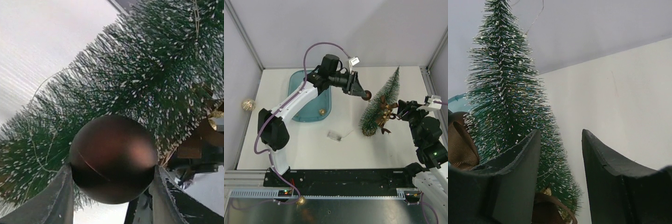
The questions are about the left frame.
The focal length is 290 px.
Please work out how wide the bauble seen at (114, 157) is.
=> 4.4 centimetres
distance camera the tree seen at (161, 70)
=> 17.8 centimetres
